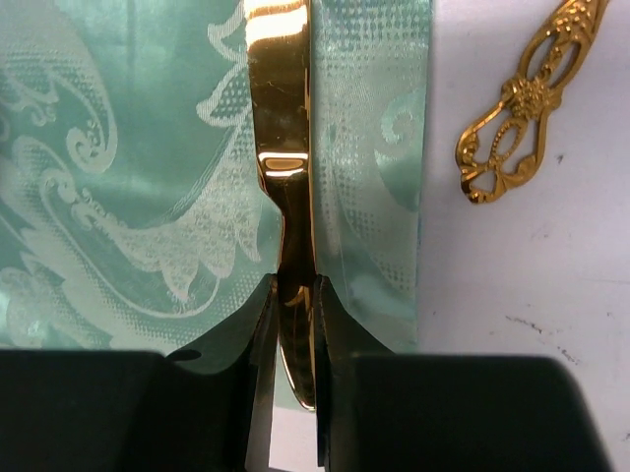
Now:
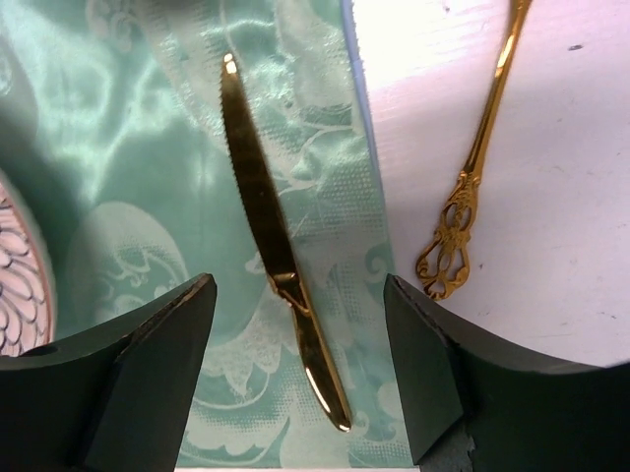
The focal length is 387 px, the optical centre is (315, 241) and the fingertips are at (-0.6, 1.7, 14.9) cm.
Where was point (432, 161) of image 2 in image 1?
out of view
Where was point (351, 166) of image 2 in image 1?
out of view
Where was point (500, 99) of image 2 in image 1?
out of view
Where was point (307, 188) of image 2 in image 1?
out of view
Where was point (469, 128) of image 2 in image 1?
out of view
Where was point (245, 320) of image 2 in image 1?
[191, 195]
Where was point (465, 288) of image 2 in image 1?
[525, 189]
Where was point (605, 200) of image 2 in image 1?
out of view
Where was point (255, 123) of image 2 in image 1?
out of view
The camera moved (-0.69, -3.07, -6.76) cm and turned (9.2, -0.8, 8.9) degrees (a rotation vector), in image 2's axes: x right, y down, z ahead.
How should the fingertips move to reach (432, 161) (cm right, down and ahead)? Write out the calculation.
In image 1: out of view, so can't triangulate
Depth ≈ 17.2 cm
Right of the camera = (x - centre x) × depth / focal length = (432 - 315) × 17.2 / 387 = 5.2 cm
Down from the camera = (y - centre y) × depth / focal length = (161 - 241) × 17.2 / 387 = -3.6 cm
From the fingertips = (right, down, depth) - fingertips = (5.2, -3.6, 17.2) - (-0.6, 1.7, 14.9) = (5.8, -5.3, 2.3) cm
Between the fingers? no
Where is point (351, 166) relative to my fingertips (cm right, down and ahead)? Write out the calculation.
In image 1: out of view, so can't triangulate
Depth ≈ 17.7 cm
Right of the camera = (x - centre x) × depth / focal length = (351 - 315) × 17.7 / 387 = 1.6 cm
Down from the camera = (y - centre y) × depth / focal length = (166 - 241) × 17.7 / 387 = -3.4 cm
From the fingertips = (right, down, depth) - fingertips = (1.6, -3.4, 17.7) - (-0.6, 1.7, 14.9) = (2.2, -5.1, 2.8) cm
Between the fingers? no
